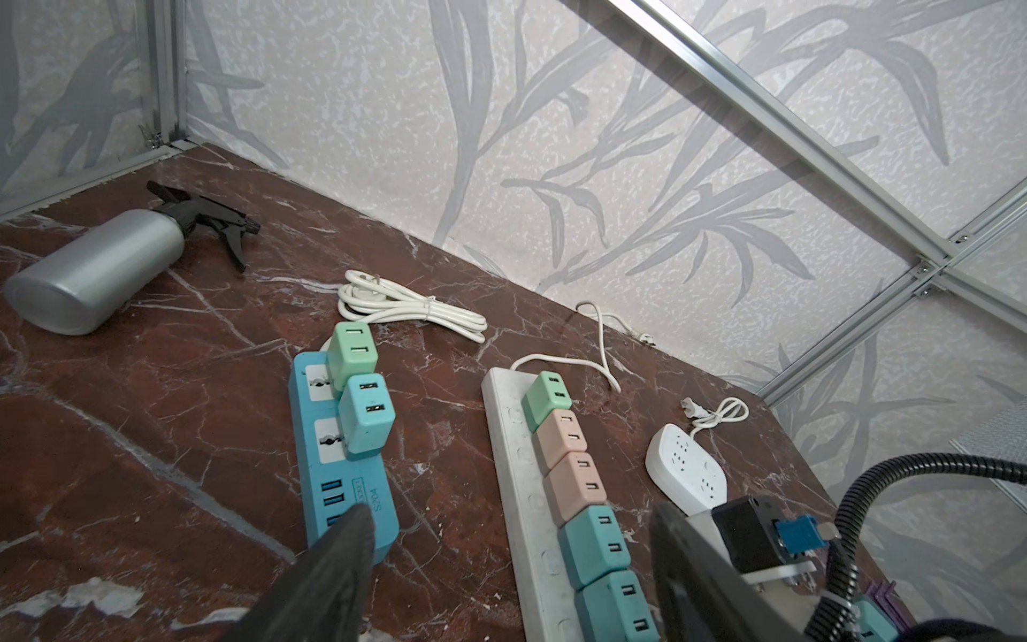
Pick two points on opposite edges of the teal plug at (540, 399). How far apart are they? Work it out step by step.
True size ≈ 5.1 cm
Edges: (523, 411), (564, 384)
Apparent size = √((564 - 523)² + (411 - 384)²) = 49 px
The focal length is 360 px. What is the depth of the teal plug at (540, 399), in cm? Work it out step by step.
Depth = focal length · true size / apparent size = 360 · 5.1 / 49 = 37.5 cm
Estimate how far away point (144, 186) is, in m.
0.387
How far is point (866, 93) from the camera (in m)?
0.520
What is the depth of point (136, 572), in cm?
19.8
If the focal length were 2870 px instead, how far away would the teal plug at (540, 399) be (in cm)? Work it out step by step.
Depth = focal length · true size / apparent size = 2870 · 5.1 / 49 = 298.7 cm
